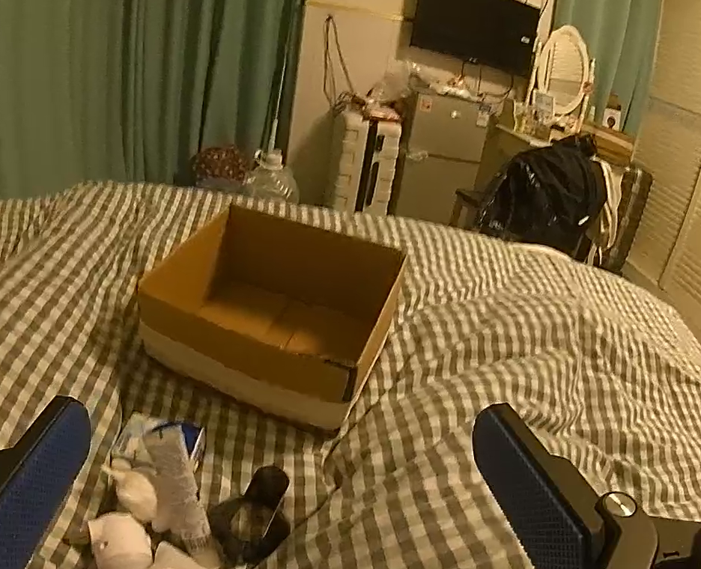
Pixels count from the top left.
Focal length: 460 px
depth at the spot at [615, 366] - 53 cm
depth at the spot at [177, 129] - 227 cm
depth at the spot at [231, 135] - 242 cm
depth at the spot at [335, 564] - 25 cm
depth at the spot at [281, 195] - 186 cm
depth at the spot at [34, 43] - 104 cm
